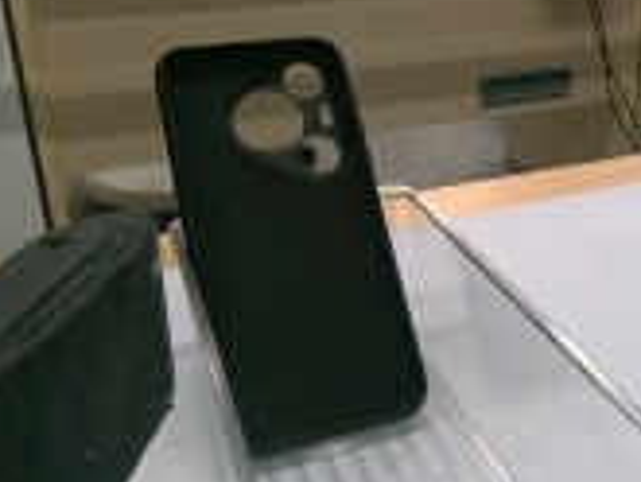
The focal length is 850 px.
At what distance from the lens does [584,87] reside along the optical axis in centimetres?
170.4

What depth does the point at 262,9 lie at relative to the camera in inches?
58.02

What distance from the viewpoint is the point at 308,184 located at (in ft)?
1.155

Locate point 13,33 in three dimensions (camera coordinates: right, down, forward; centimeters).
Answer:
(-46.2, -32.2, 138.1)

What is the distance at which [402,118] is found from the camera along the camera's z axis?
5.358 feet

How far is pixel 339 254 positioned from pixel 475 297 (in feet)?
0.221

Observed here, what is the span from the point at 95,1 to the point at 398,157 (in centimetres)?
110.1

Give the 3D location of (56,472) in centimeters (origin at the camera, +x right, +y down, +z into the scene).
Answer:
(-2.1, 1.9, 7.6)

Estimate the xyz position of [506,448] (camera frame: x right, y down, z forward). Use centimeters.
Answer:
(6.6, 7.3, 29.3)

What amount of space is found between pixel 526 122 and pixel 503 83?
566mm

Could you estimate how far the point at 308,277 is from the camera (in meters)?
0.341

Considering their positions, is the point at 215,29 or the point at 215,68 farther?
the point at 215,29

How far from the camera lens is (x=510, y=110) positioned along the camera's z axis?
5.534ft

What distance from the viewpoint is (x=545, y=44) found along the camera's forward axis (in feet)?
5.380

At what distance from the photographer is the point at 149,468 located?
0.323m

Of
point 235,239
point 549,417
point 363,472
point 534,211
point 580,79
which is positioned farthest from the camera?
point 580,79

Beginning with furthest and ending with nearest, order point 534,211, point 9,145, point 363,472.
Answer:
1. point 9,145
2. point 534,211
3. point 363,472

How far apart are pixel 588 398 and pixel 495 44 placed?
1477 mm

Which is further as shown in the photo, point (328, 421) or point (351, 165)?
point (351, 165)

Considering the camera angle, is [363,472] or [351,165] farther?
[351,165]

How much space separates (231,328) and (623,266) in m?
0.222

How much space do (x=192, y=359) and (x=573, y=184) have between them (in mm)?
336

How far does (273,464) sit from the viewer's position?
0.320 m
